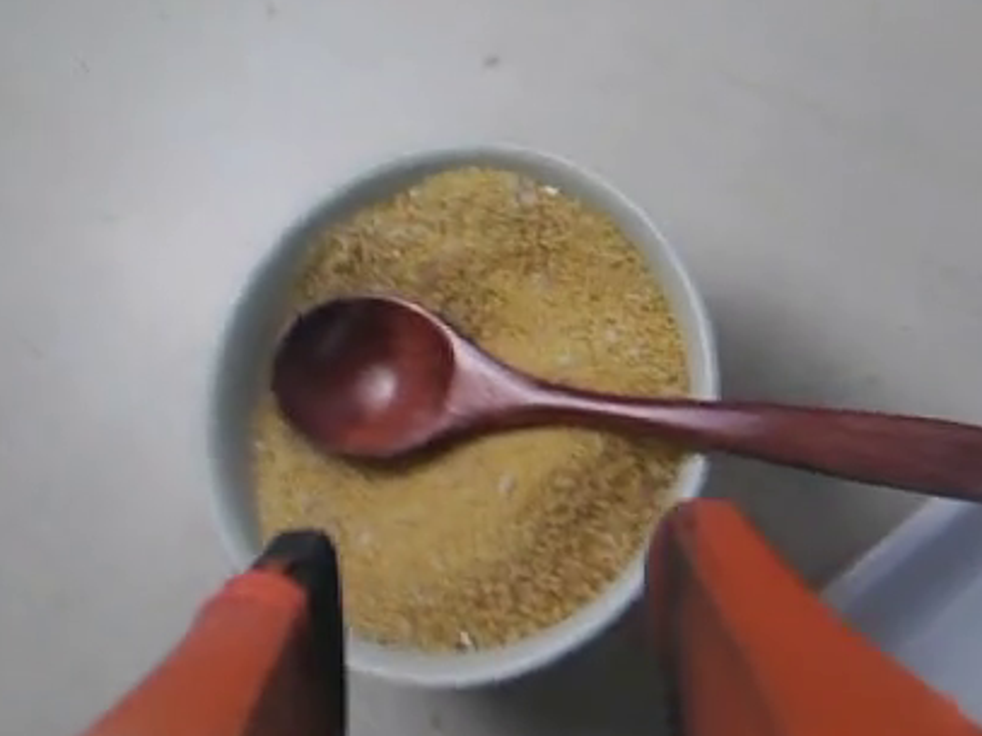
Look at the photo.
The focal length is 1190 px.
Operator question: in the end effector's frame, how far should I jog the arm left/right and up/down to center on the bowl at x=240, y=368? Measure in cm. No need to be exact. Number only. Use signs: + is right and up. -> [-6, -5]
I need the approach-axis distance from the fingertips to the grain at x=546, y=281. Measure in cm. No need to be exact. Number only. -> 16
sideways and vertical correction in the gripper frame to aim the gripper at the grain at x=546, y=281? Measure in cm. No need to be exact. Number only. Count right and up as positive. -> [1, -2]
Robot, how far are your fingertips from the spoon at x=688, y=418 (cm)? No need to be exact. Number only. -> 13
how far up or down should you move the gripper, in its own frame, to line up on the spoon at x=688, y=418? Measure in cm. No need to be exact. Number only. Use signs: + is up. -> -4
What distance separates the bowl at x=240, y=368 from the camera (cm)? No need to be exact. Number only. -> 29
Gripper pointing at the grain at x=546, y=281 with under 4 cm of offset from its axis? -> Yes
